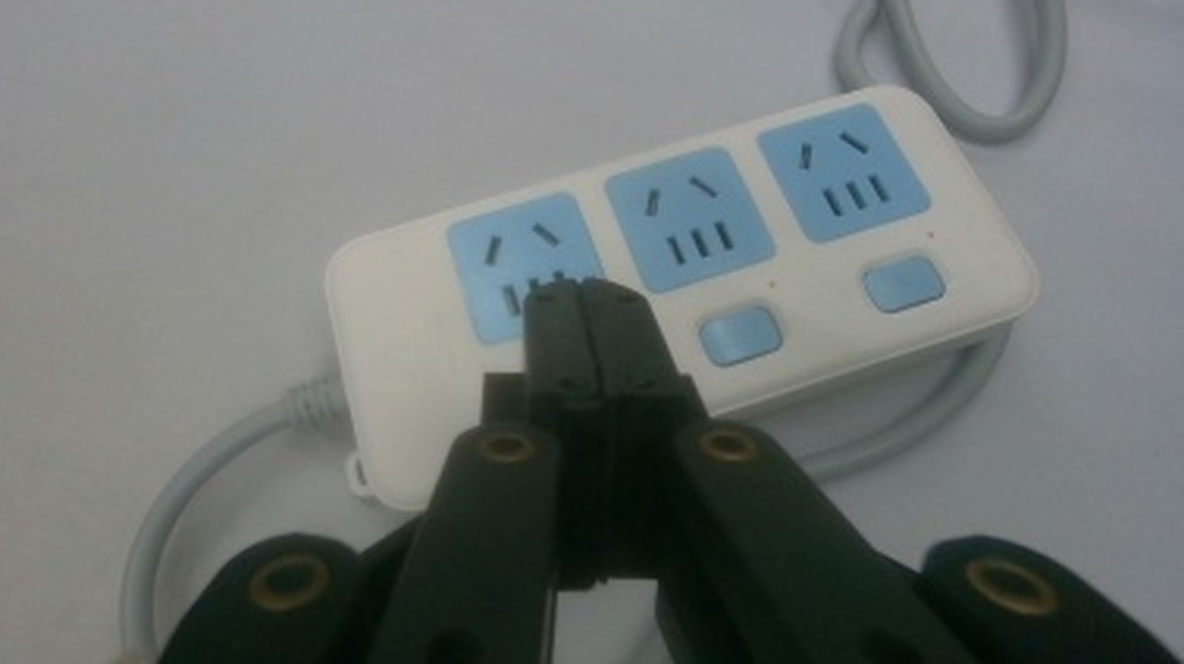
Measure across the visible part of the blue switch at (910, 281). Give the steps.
True size: about 1.8 cm
Edge pixels: (870, 294), (939, 273)
Apparent size = sqrt((939 - 870)^2 + (294 - 273)^2) = 72 px
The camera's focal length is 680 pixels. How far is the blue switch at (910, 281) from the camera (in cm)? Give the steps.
Distance from the camera = focal length * true size / apparent size = 680 * 1.8 / 72 = 17.0 cm
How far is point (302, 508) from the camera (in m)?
0.18
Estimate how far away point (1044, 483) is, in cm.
17.0
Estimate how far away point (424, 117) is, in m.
0.22
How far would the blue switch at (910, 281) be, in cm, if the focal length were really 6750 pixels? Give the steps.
Distance from the camera = focal length * true size / apparent size = 6750 * 1.8 / 72 = 168.8 cm
